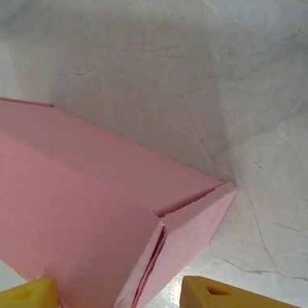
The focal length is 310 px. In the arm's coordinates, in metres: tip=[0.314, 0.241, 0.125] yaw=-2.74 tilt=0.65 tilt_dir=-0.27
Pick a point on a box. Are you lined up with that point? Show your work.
Box: pixel (37, 200)
Going straight down, the gripper lands at: (118, 294)
Error right in the picture ~ -0.036 m
Error up in the picture ~ 0.025 m
Picture right, in the arm's axes = (cos(yaw), sin(yaw)) = (cos(-2.74), sin(-2.74)) = (-0.920, -0.391)
Picture up, in the arm's axes = (-sin(yaw), cos(yaw)) = (0.391, -0.920)
Move = error right * picture right + error up * picture up = -0.036 * (-0.920, -0.391) + 0.025 * (0.391, -0.920) = (0.043, -0.009) m
New position = tip + move = (0.314, 0.241) + (0.043, -0.009) = (0.357, 0.232) m
Distance to move = sqrt(0.043**2 + (-0.009)**2) = 0.044 m
Lined up (within 0.02 m)? 0.044 >= 0.02, so no
